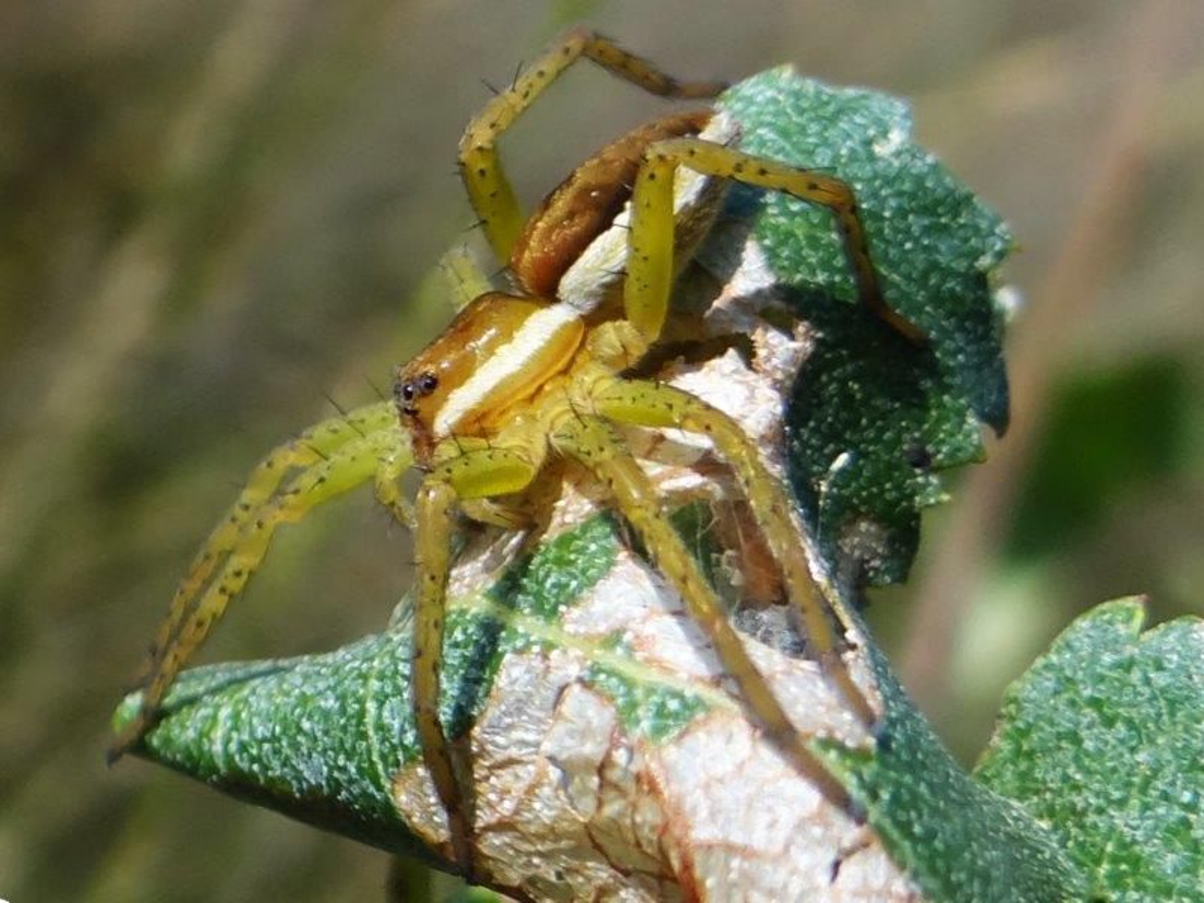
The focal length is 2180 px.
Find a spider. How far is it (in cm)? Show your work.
Pixel: (547, 404)
Edges: (119, 753), (739, 151)
Span in pixels = √((739 − 119)² + (753 − 151)²) = 864 px
Real span ≈ 2.4 cm
Distance from the camera = focal length × real span / span in pixels = 2180 × 2.4 / 864 = 6.1 cm
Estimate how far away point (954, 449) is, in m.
0.057
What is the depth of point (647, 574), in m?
0.052
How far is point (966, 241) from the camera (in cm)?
5.7
